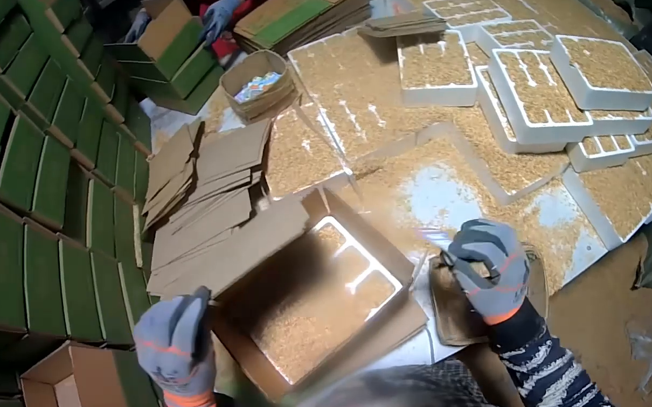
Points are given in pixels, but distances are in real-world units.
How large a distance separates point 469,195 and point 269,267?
19.35 inches

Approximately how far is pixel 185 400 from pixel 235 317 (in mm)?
236

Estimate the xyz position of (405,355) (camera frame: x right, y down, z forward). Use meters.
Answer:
(0.156, 0.305, 0.602)

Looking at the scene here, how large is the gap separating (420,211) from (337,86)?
15.95 inches

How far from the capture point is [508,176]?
2.171ft

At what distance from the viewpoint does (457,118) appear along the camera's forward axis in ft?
2.461

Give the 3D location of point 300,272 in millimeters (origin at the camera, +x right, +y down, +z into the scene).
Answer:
(-44, 114, 544)

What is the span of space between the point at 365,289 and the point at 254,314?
193mm

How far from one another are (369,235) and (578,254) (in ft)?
1.762

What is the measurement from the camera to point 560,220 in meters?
0.666

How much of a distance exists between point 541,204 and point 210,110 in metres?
1.021

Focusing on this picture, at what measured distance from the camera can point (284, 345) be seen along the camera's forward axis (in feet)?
1.624

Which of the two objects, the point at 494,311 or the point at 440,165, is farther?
the point at 440,165

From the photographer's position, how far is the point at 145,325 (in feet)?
0.946

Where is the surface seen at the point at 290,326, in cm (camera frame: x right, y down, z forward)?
(-6.0, 19.7, 50.7)

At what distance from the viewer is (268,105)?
0.887m

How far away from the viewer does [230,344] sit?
0.514 meters

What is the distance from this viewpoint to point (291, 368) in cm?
47.7

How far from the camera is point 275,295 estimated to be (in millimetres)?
537
